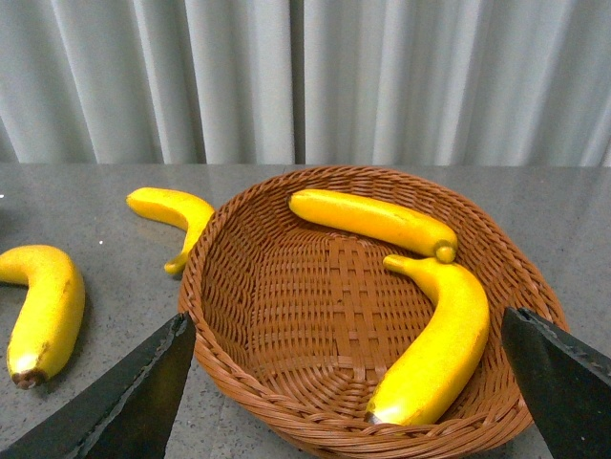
Would you say the banana at (418, 387) is left or right of the gripper?
Answer:
right
What is the depth value of the apple basket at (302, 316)? Answer in inches.
Answer:
~12.4 in
Which side of the fingers is the apple basket on, and how far over? Answer in inches.
Answer:
0.5 in left
Estimate the camera's range to the banana at (418, 387). Answer in inches.
Answer:
~8.5 in
